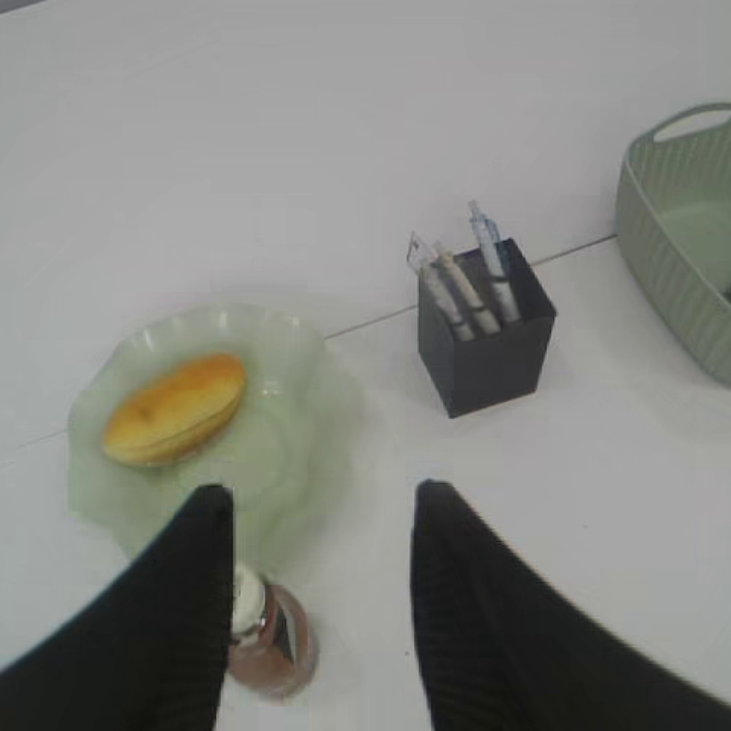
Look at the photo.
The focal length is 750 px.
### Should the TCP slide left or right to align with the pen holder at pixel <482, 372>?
right

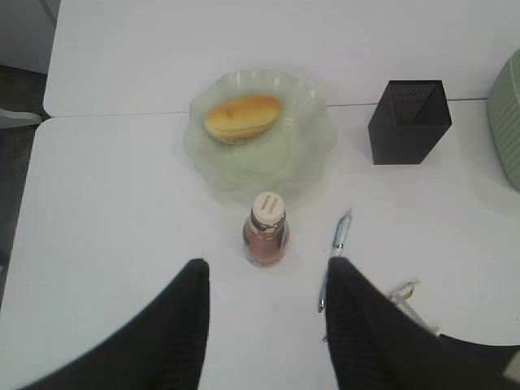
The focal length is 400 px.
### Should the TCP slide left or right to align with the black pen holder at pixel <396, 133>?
right

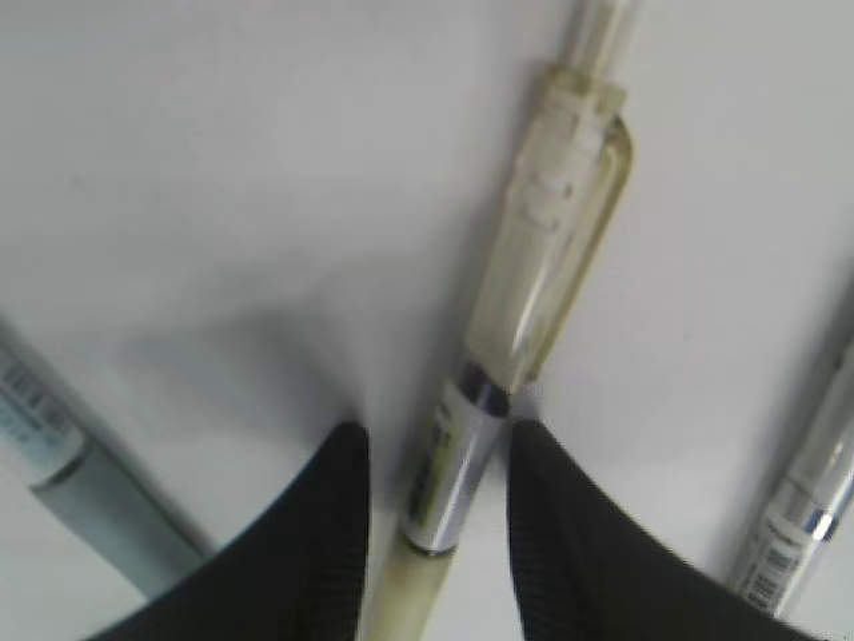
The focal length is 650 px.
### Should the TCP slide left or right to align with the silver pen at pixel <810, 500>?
right

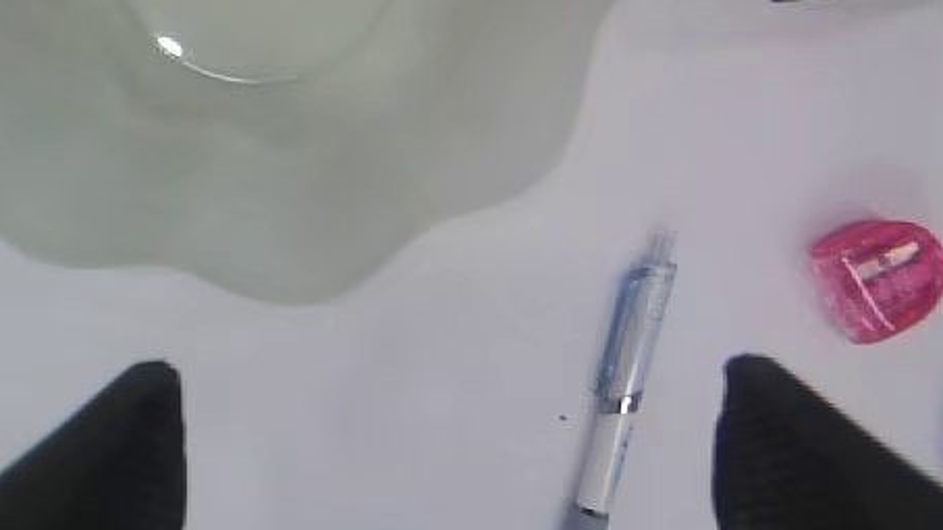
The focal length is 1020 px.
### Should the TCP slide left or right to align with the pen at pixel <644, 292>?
right

